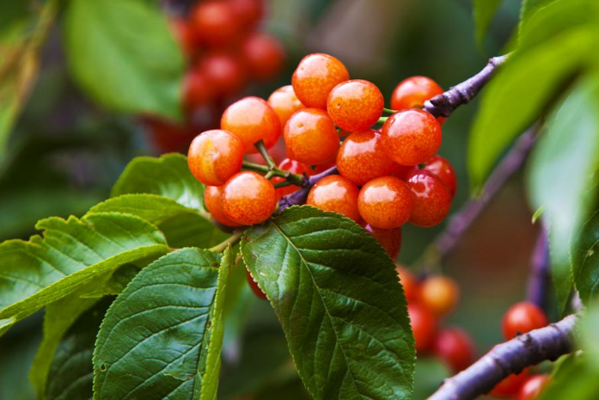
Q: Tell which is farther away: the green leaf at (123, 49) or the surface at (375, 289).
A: green leaf at (123, 49)
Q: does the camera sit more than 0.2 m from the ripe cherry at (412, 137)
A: Yes.
